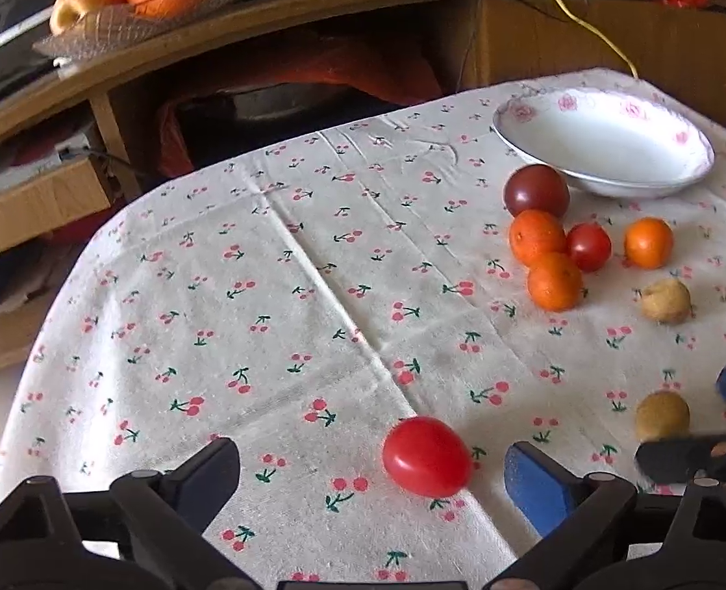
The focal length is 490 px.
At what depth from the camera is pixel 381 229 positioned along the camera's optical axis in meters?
0.322

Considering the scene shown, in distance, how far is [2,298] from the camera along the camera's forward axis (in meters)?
0.589

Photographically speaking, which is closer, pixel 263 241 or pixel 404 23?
pixel 263 241

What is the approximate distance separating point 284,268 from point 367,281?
5.6 cm

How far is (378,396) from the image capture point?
21.9 cm

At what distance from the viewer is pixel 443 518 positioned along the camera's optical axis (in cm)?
17.0

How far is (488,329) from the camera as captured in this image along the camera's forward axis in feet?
0.790

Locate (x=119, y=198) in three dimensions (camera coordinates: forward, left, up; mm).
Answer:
(469, 262, 108)

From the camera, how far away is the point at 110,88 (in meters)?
0.401

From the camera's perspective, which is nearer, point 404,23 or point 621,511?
point 621,511

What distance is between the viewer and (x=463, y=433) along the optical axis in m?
0.199

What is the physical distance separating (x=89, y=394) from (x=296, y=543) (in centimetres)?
16.4

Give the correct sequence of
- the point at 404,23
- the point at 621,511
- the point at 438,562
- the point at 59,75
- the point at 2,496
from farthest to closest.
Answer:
the point at 404,23, the point at 59,75, the point at 2,496, the point at 438,562, the point at 621,511

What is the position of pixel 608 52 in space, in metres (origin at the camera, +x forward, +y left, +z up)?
(0.480, -0.295, 0.302)

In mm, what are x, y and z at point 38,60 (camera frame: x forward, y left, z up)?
(513, 459, 344)

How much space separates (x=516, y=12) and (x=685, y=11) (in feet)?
0.842

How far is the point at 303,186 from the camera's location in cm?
37.5

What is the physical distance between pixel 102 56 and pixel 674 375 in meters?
0.517

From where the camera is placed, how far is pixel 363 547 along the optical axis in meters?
0.166

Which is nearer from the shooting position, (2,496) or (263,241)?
(2,496)

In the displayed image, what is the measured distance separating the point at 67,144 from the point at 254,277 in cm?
31.4

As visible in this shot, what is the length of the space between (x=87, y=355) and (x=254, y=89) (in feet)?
1.199

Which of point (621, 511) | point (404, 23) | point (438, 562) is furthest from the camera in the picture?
point (404, 23)
